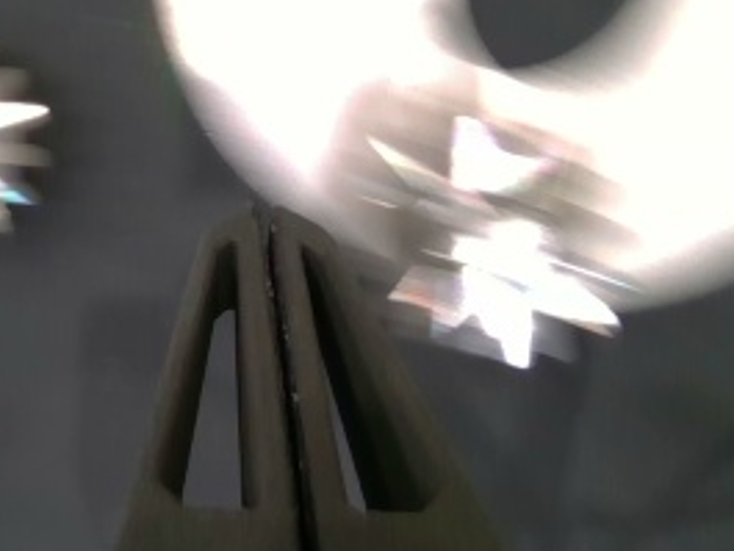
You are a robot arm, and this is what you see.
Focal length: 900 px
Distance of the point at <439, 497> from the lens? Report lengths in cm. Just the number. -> 8.5
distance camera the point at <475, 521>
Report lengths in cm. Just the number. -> 8.4
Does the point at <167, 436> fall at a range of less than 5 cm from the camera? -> nope
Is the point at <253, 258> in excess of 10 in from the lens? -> nope
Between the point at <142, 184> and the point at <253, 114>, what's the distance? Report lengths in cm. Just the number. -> 2.8
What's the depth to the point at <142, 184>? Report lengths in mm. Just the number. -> 185
